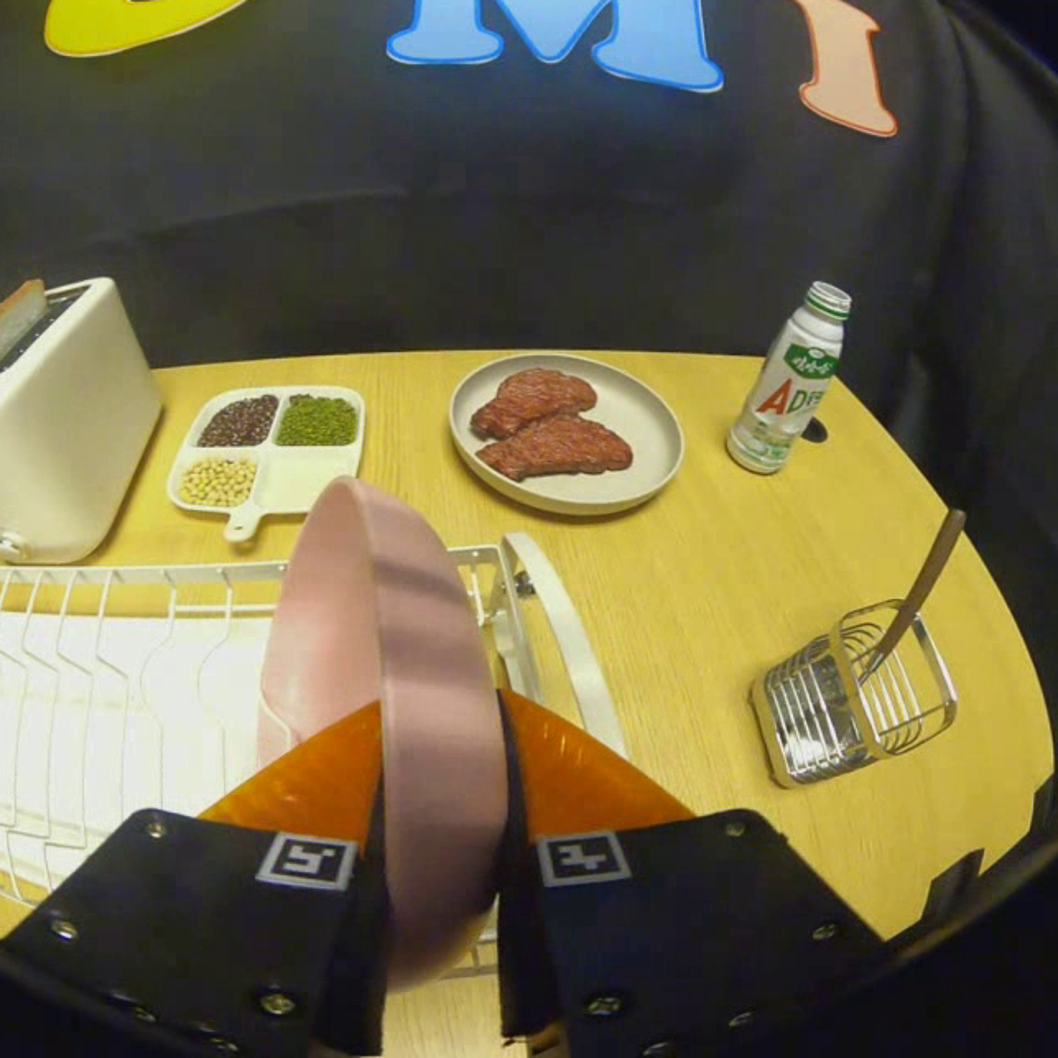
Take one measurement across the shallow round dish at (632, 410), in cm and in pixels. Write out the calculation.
Physical size ≈ 20.5 cm
Opposite edges: (451, 434), (682, 434)
Size in the image = 682 - 451 = 231 px
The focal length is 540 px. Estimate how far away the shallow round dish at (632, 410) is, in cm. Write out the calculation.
Depth = focal length * physical size / size in the image = 540 * 20.5 / 231 = 47.9 cm
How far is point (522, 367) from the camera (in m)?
0.527
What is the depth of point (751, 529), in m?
0.388
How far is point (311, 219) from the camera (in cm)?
49.0
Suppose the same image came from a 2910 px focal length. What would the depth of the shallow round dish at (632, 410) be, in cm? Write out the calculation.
Depth = focal length * physical size / size in the image = 2910 * 20.5 / 231 = 258.2 cm
